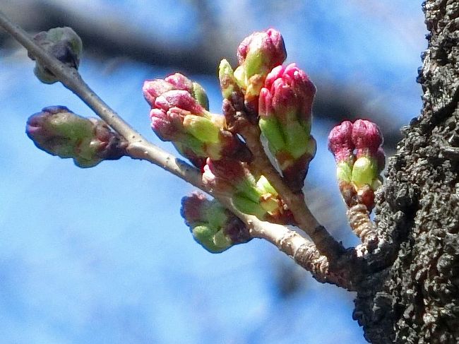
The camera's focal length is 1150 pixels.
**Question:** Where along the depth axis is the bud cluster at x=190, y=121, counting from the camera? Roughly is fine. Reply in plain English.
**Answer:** The image puts the bud cluster at x=190, y=121 at a depth of 0.16m.

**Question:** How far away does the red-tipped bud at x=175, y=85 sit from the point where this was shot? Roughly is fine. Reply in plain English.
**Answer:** By my estimate, the red-tipped bud at x=175, y=85 is 0.17m from the camera.

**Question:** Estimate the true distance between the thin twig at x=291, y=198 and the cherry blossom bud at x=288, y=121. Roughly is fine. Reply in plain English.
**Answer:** The actual distance between the thin twig at x=291, y=198 and the cherry blossom bud at x=288, y=121 is close to 0.01m.

